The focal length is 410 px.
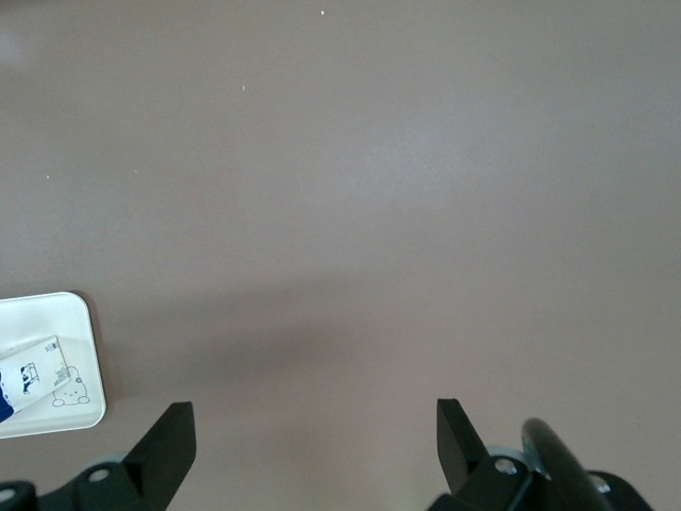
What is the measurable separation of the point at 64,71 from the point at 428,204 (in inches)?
22.62

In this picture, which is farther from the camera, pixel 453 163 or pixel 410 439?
pixel 410 439

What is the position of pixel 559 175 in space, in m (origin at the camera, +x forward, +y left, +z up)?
(0.611, -0.323, 0.122)

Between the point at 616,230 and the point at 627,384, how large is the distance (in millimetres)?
245

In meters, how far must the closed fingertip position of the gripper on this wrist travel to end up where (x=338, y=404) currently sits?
0.516

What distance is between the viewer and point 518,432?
0.652 m

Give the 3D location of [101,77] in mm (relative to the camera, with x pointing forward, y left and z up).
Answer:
(604, 357, 266)

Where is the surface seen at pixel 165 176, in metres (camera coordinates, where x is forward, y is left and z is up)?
(0.618, 0.267, 0.122)

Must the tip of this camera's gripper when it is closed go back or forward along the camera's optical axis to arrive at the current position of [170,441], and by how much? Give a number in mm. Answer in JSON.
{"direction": "back", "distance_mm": 36}

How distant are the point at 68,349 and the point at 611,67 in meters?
0.927

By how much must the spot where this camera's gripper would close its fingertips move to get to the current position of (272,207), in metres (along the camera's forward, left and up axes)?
(0.457, 0.095, 0.135)

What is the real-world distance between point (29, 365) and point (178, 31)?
0.525 m

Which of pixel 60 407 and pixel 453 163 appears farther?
pixel 60 407

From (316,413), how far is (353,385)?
0.245 feet

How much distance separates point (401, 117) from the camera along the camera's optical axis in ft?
1.985

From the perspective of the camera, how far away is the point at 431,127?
606mm

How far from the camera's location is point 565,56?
0.594 m

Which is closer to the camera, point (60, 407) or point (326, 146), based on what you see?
point (326, 146)

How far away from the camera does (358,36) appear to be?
0.594m

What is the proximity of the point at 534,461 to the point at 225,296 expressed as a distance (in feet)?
1.788

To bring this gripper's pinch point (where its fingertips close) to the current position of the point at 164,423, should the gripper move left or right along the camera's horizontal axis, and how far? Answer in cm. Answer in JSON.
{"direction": "left", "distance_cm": 4.6}

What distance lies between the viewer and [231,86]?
23.75 inches

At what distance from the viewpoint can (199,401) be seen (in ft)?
2.140

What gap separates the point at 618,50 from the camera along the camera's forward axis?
1.941 ft

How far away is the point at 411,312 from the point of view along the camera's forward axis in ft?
2.079
